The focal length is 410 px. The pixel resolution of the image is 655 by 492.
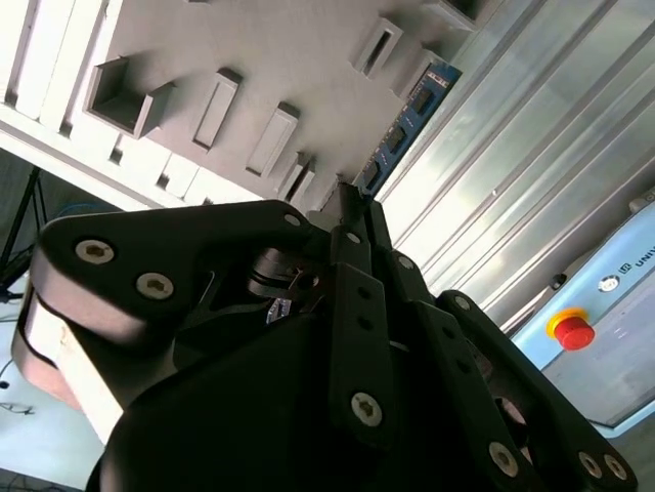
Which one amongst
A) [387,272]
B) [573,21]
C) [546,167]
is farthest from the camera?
[546,167]

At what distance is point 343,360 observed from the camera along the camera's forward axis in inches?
2.93

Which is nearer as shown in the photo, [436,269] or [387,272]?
[387,272]

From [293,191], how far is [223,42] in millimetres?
113

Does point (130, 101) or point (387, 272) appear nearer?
point (387, 272)

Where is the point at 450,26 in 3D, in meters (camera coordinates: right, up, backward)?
(0.084, 0.145, -0.270)

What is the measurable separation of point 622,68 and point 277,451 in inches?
13.99

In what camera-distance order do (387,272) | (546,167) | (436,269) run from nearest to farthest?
1. (387,272)
2. (546,167)
3. (436,269)

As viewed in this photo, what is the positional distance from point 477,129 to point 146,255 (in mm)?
291

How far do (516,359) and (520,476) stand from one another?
0.047 metres

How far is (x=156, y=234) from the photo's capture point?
0.087 meters

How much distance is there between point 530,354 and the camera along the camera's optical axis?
374 mm

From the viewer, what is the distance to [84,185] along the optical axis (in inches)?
13.08

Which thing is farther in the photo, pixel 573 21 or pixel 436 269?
pixel 436 269

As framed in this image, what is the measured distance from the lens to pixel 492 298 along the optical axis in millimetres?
397

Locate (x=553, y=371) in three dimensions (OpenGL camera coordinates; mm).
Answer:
(225, -127, -397)

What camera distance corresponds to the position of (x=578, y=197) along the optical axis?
1.120 ft

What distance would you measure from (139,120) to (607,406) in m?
0.530

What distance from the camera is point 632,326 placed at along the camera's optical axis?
0.371m

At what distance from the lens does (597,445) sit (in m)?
0.090

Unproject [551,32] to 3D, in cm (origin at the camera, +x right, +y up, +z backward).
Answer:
(15.5, 14.5, -27.6)

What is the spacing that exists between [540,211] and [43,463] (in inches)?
88.79

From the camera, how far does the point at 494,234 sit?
359 millimetres
